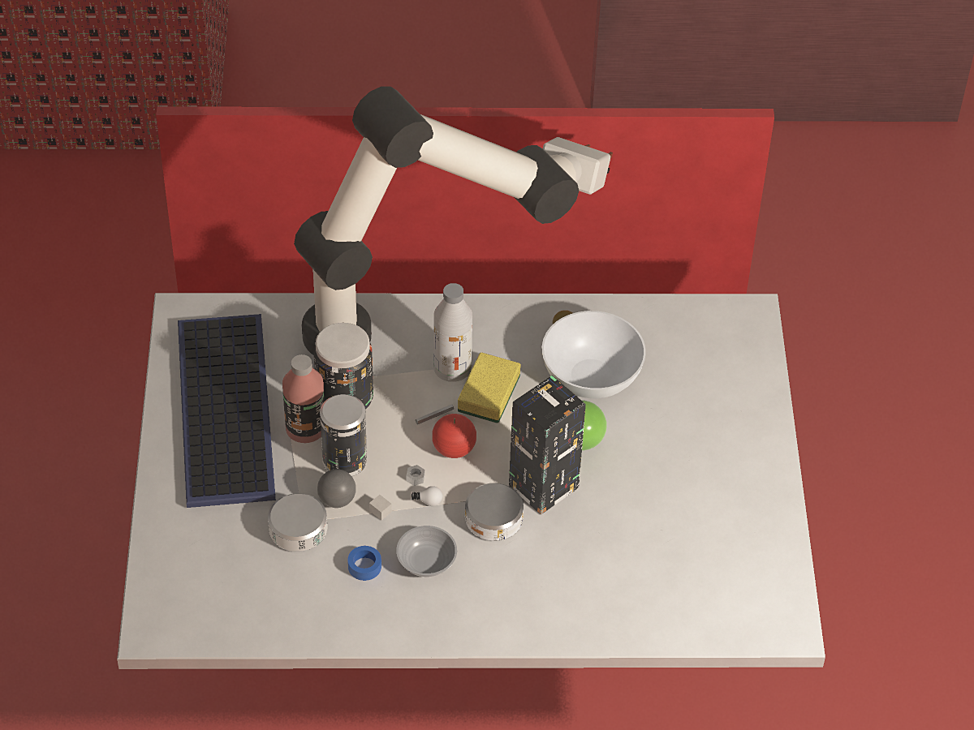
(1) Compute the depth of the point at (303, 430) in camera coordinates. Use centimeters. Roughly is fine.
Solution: ~342 centimeters
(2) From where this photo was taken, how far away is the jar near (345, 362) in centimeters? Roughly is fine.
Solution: ~338 centimeters
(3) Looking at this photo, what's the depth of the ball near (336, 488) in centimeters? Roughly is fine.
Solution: ~333 centimeters
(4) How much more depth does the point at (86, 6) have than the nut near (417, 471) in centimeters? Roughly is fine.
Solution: ~124 centimeters
